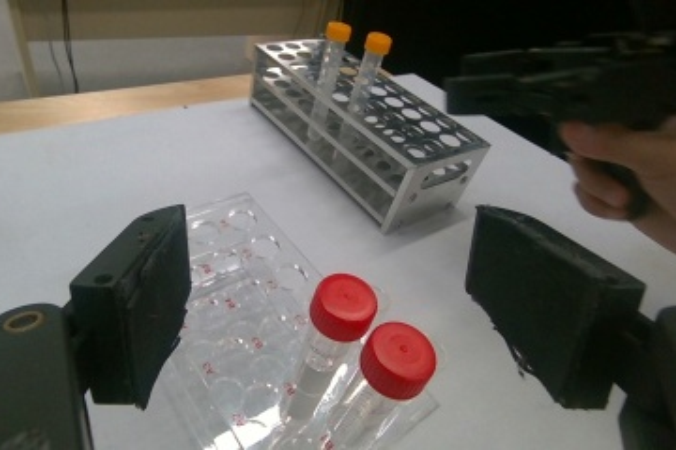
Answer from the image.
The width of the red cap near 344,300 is 2 cm.
